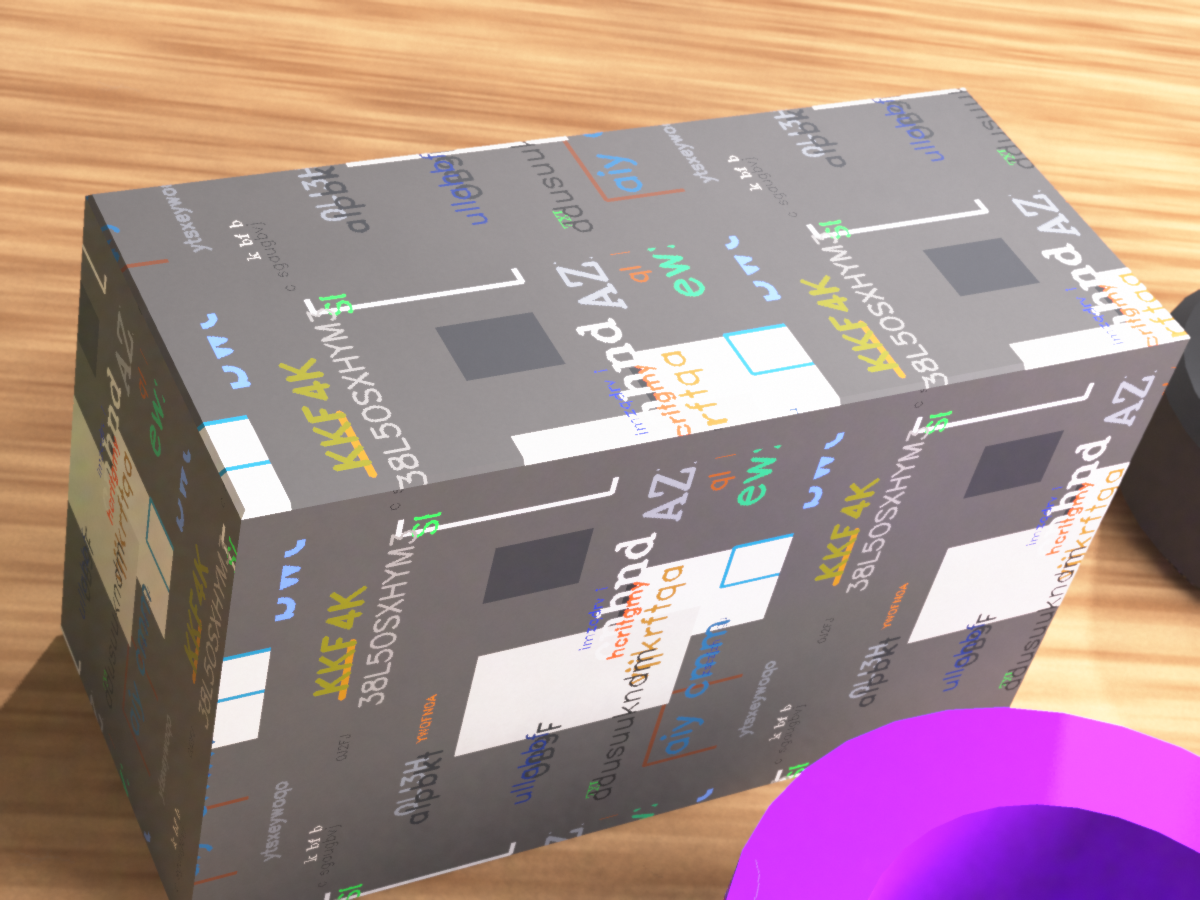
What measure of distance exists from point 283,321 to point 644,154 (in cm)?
7.8

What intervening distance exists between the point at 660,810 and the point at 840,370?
0.319 ft

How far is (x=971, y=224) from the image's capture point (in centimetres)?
38.1

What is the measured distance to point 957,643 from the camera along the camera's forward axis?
0.407 m

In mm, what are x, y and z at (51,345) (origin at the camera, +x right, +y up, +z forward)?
(-110, 21, 460)

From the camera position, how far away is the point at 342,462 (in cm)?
31.0

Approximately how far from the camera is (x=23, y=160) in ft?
1.645

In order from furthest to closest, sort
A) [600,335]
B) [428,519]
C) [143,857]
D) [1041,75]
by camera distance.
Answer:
1. [1041,75]
2. [143,857]
3. [600,335]
4. [428,519]

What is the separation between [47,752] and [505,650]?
0.299 feet

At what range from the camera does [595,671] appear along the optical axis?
0.362 meters

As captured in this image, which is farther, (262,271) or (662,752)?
(662,752)

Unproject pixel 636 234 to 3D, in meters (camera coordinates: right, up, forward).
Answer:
(0.006, 0.034, 0.361)

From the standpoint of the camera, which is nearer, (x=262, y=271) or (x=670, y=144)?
(x=262, y=271)

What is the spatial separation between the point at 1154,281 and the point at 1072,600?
119 mm

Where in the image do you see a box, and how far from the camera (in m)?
(575, 476), 0.325 m

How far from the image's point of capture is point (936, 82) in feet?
1.967

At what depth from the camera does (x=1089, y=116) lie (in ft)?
1.975

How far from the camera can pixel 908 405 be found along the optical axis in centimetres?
34.9
